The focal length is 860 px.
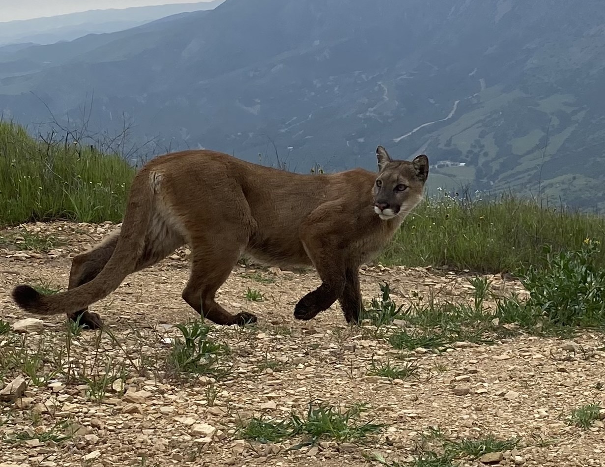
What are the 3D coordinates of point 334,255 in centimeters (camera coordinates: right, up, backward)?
(24, -16, -640)

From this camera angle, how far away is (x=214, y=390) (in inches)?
169

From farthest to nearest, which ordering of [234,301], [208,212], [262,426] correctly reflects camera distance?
[234,301] > [208,212] > [262,426]

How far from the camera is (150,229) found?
6.02 metres

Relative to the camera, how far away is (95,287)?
545 centimetres

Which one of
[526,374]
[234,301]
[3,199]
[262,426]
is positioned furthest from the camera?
[3,199]

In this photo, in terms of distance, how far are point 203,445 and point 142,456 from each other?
0.88 ft

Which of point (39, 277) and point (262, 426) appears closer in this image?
point (262, 426)

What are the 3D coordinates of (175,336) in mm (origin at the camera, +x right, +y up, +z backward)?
(-759, -616, -5148)

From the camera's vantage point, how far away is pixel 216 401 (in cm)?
418

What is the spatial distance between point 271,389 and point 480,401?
41.4 inches

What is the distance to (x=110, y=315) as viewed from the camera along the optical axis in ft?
20.1

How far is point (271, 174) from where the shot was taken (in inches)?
260

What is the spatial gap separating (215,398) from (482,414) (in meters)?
1.28

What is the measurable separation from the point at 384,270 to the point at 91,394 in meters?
5.04

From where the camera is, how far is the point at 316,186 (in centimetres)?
676

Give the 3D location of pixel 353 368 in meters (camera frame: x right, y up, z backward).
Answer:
(0.29, -0.75, -4.81)

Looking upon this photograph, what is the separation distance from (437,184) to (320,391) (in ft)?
250

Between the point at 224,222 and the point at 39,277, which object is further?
the point at 39,277

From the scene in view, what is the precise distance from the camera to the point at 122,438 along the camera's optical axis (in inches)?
145

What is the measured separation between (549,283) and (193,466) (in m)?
3.45

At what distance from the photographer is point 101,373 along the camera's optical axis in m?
4.34

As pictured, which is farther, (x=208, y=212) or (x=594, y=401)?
(x=208, y=212)
